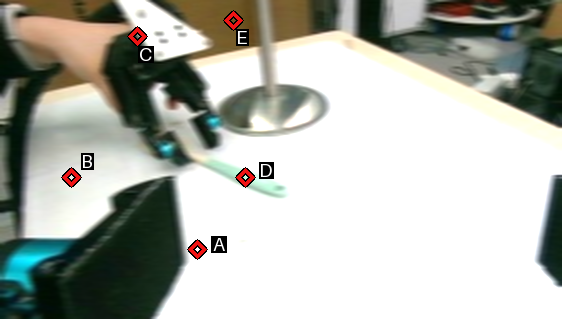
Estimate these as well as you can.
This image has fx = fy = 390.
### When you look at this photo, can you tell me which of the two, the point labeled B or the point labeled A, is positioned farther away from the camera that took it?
point labeled B

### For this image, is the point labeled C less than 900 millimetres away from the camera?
Yep

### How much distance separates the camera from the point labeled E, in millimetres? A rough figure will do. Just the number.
2082

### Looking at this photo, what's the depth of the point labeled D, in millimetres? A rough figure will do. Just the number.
395

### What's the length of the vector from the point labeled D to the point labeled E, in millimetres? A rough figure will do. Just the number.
1851

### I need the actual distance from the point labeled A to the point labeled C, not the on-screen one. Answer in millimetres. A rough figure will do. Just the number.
207

